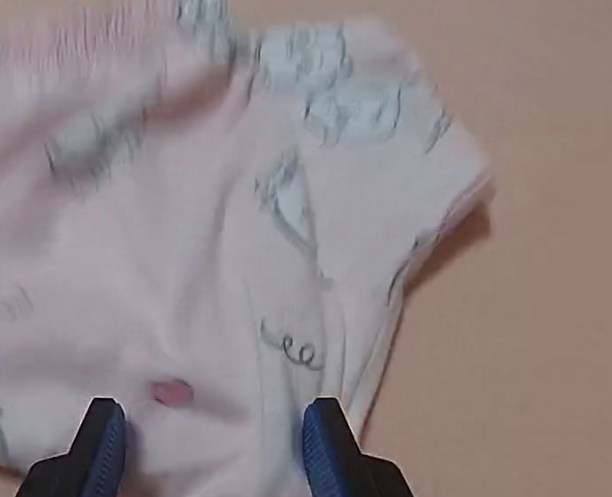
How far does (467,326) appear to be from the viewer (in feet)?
0.58

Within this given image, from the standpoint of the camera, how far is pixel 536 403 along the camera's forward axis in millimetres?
163

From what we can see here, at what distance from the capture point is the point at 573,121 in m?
0.24

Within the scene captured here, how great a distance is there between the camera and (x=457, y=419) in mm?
158

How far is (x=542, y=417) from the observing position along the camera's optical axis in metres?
0.16

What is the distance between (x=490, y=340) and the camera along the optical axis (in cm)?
17.5

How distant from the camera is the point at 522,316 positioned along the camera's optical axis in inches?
7.14

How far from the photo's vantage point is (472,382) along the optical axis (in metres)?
0.17

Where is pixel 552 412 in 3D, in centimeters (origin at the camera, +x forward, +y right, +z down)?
(16.2, 8.2, 5.1)

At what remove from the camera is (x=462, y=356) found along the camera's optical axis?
17.1 centimetres
